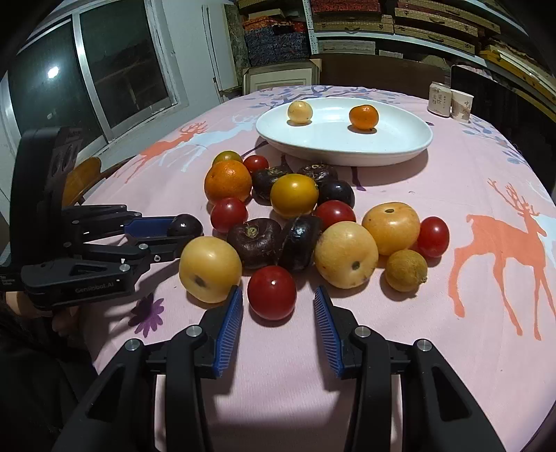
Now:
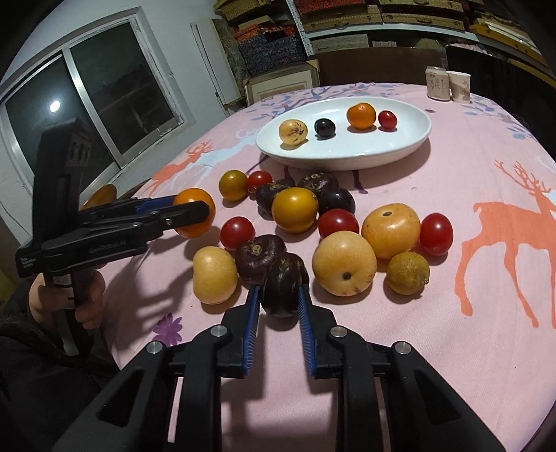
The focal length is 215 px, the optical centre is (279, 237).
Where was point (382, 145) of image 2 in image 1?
[383, 147]
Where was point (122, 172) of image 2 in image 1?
[108, 147]
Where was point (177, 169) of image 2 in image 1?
[168, 147]
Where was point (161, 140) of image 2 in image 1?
[152, 119]
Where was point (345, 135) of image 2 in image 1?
[346, 132]
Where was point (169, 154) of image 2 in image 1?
[158, 133]
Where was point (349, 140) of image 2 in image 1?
[350, 138]
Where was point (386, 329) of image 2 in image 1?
[383, 325]
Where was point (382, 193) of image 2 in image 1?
[379, 192]
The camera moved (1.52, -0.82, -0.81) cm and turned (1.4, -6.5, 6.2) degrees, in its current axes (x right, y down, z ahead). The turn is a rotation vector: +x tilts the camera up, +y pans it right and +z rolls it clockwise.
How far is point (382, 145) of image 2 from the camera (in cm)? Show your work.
Same point in image 1: (383, 147)
Lens distortion: too large to triangulate
Depth ≈ 23.6 cm
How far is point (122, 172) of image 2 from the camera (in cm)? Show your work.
Same point in image 1: (108, 147)
Lens distortion: too large to triangulate
Depth ≈ 101.5 cm
